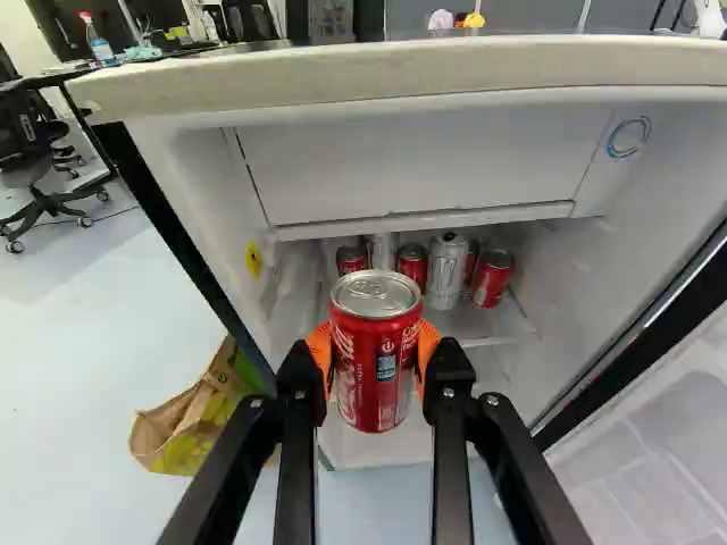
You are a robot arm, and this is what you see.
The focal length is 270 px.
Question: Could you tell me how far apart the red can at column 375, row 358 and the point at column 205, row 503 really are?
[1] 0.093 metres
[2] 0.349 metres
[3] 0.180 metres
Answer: [1] 0.093 metres

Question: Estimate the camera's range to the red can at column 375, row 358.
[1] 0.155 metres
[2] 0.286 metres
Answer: [1] 0.155 metres

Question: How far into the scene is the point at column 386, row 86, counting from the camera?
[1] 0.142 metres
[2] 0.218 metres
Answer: [1] 0.142 metres

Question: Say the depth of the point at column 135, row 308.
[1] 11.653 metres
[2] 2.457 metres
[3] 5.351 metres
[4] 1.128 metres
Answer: [4] 1.128 metres

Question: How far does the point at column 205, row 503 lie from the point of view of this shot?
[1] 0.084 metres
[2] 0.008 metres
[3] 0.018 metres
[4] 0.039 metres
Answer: [1] 0.084 metres

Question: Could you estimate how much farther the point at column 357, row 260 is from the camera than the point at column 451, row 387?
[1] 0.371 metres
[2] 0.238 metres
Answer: [1] 0.371 metres

